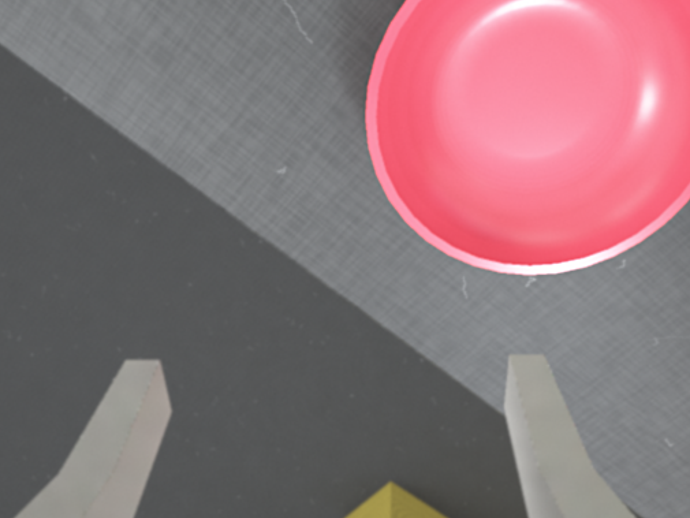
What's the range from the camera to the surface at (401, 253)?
In camera coordinates, the surface at (401, 253) has a depth of 25.9 centimetres.
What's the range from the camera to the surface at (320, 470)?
In camera coordinates, the surface at (320, 470) has a depth of 149.1 centimetres.
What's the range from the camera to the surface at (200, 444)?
In camera coordinates, the surface at (200, 444) has a depth of 147.3 centimetres.
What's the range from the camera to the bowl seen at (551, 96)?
In camera coordinates, the bowl seen at (551, 96) has a depth of 22.1 centimetres.
